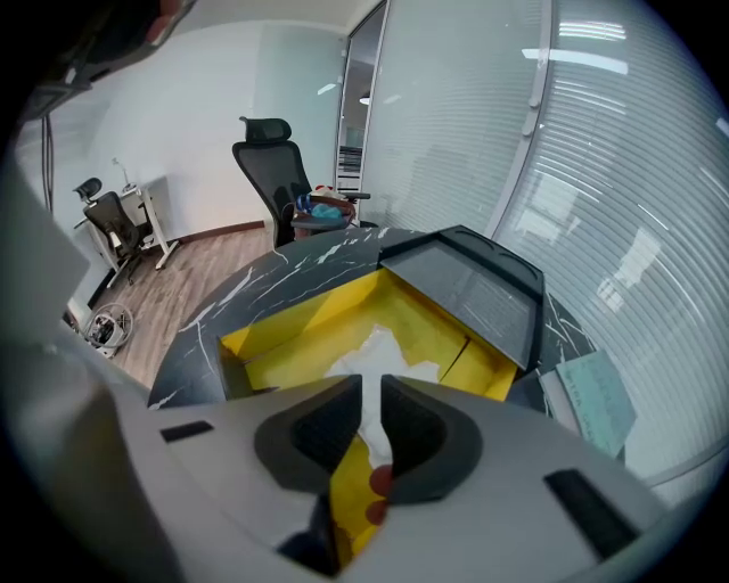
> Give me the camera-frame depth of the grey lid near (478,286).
About 20.7 centimetres from the camera.
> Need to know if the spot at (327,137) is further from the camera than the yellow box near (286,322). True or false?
true
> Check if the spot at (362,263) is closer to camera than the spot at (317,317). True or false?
false
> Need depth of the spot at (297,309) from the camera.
About 16.4 centimetres from the camera.
